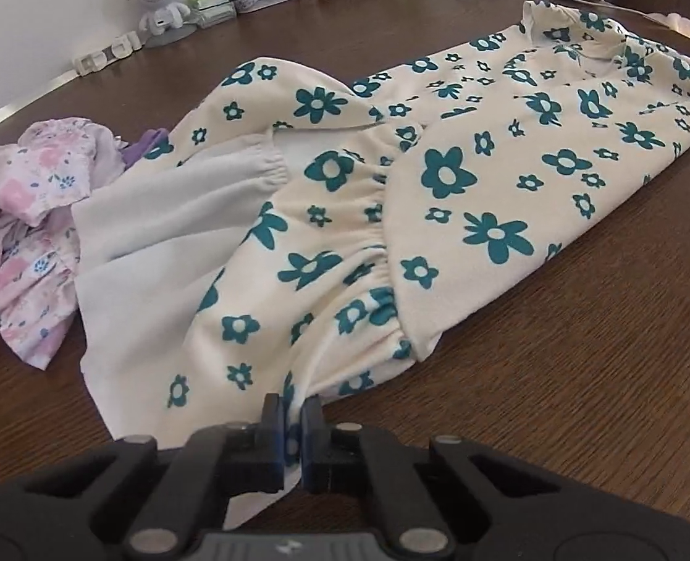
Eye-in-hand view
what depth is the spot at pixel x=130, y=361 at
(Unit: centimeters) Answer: 19.1
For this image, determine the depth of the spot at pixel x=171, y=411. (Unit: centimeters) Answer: 16.7
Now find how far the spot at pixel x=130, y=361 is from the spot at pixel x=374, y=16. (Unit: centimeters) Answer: 48.7
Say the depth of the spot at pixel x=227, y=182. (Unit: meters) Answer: 0.243
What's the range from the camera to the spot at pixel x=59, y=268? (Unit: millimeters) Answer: 217
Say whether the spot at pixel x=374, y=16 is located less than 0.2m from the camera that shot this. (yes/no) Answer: No
